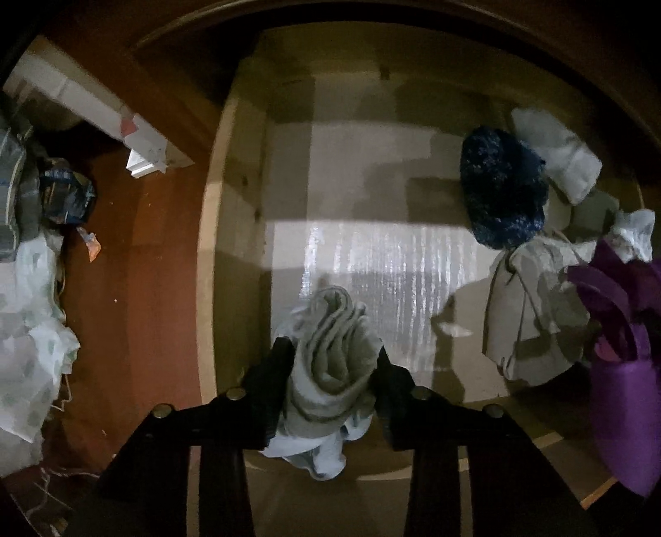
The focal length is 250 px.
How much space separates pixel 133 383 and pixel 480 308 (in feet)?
2.344

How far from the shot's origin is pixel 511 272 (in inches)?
5.81

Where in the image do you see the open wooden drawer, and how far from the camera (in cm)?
[211, 248], 10.8 cm

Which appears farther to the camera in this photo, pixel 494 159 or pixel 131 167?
pixel 131 167

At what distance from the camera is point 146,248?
1.546ft

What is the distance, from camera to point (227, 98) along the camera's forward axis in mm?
112

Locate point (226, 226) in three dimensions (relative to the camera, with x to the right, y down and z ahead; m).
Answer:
(-0.051, -0.027, 0.117)

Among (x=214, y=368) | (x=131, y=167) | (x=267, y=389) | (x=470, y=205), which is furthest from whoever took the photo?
(x=131, y=167)

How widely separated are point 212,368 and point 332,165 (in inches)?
6.06

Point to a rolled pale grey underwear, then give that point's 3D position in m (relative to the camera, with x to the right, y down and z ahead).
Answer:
(335,351), at (0.002, 0.030, 0.106)

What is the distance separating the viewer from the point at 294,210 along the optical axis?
174 millimetres

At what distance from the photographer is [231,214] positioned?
12.1 cm

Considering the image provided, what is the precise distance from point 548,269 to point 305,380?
17.2cm

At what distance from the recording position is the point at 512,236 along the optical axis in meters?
0.139

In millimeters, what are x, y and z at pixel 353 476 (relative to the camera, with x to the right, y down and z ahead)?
(12, 96, 97)

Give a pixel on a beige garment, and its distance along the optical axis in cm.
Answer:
(533,314), 13.1 cm

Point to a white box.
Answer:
[103, 112]

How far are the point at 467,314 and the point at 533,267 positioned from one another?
6.2 centimetres

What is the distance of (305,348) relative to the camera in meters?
0.102

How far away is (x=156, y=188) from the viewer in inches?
18.77

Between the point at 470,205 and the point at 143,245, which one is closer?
the point at 470,205
